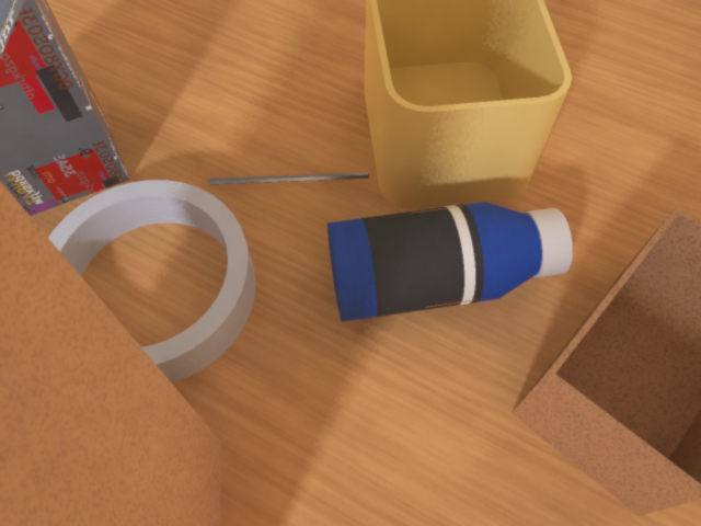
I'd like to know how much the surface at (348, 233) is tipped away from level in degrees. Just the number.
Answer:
16
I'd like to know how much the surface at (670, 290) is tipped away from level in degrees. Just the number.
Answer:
89
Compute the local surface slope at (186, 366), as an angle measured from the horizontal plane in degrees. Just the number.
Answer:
90
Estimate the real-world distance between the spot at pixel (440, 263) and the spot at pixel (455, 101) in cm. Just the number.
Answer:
13
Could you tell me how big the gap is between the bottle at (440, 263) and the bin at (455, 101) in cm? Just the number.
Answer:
2
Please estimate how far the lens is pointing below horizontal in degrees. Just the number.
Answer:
62
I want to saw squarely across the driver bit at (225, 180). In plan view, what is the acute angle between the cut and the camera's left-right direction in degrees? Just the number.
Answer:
87
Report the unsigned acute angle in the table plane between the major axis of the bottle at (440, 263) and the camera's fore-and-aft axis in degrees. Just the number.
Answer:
81
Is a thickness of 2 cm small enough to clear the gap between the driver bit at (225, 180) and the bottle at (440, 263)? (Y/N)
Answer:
Y
